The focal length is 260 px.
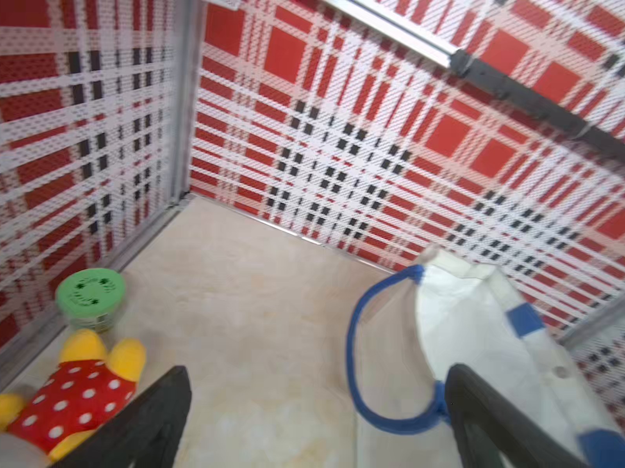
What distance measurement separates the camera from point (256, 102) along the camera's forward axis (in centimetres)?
55.8

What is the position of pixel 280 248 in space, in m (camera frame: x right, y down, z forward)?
(-0.074, 0.032, 0.617)

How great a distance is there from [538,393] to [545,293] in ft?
1.936

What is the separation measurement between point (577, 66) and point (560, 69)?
27mm

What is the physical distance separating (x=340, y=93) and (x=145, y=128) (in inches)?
14.75

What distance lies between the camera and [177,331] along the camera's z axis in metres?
0.401

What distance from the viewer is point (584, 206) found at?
60.1cm

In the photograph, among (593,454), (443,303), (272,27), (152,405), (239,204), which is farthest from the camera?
(239,204)

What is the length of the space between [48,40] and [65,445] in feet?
1.248

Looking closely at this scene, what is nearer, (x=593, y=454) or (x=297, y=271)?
(x=593, y=454)

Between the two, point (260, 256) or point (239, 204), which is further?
point (239, 204)

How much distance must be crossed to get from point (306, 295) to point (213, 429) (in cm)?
26.1

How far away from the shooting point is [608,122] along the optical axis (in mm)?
502

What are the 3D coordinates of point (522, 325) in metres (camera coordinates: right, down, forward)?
(0.291, 0.118, 0.362)

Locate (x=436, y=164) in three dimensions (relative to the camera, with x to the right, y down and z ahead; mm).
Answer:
(282, -149, 593)

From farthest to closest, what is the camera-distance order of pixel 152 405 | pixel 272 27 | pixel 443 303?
1. pixel 272 27
2. pixel 443 303
3. pixel 152 405

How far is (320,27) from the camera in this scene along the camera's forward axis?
0.472 metres

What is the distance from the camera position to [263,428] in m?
0.353

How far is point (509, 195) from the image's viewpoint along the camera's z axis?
61.4 cm

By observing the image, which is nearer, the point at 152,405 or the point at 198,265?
the point at 152,405

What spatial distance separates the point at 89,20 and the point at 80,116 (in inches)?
4.20

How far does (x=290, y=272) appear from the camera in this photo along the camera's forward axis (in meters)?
0.572

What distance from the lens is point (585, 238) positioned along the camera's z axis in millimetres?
646
